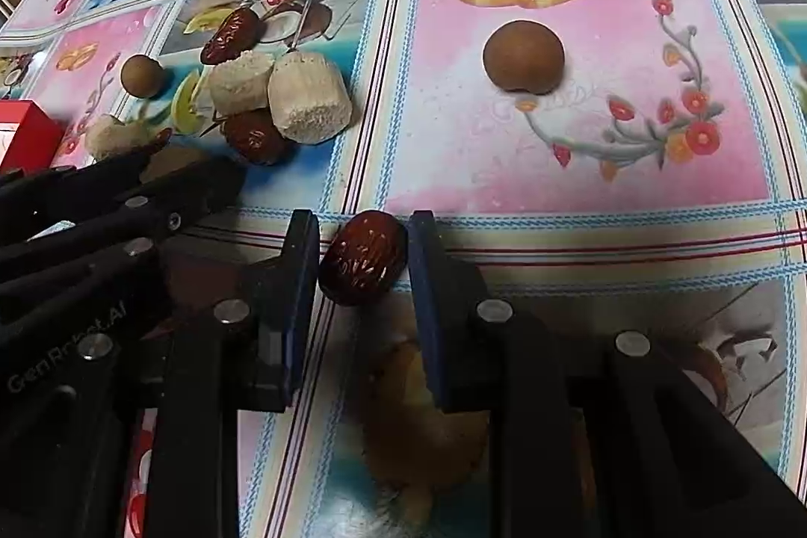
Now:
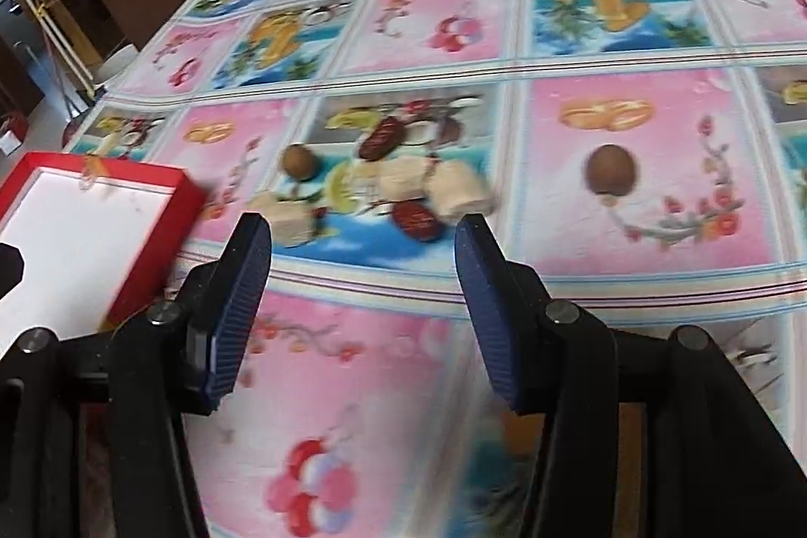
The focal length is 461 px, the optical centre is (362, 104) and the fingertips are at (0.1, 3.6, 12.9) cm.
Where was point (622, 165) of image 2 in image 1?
[543, 51]
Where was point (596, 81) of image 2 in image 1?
out of view
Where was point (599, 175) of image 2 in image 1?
[509, 66]
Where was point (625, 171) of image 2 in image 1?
[547, 60]
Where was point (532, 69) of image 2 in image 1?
out of view
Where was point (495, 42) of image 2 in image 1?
out of view
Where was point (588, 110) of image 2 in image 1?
out of view
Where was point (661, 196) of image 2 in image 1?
[603, 96]
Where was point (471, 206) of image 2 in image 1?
[319, 114]
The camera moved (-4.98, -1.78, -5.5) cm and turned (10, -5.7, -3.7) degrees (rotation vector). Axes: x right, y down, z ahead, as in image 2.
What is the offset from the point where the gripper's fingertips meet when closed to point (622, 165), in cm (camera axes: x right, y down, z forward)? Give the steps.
Match in image 1: (543, 51)
Lens distortion: too large to triangulate
Depth ≈ 18.2 cm
Right of the camera ≈ 11.7 cm
Down from the camera ≈ 2.8 cm
From the fingertips = (right, down, depth) − fingertips = (11.7, 2.8, 18.2) − (0.1, 3.6, 12.9) = (11.6, -0.8, 5.3) cm
Between the fingers? no
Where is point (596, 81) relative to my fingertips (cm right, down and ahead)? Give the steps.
Match in image 1: out of view, so can't triangulate
Depth ≈ 24.7 cm
Right of the camera ≈ 13.8 cm
Down from the camera ≈ -1.4 cm
From the fingertips = (right, down, depth) − fingertips = (13.8, -1.4, 24.7) − (0.1, 3.6, 12.9) = (13.7, -5.0, 11.8) cm
Between the fingers? no
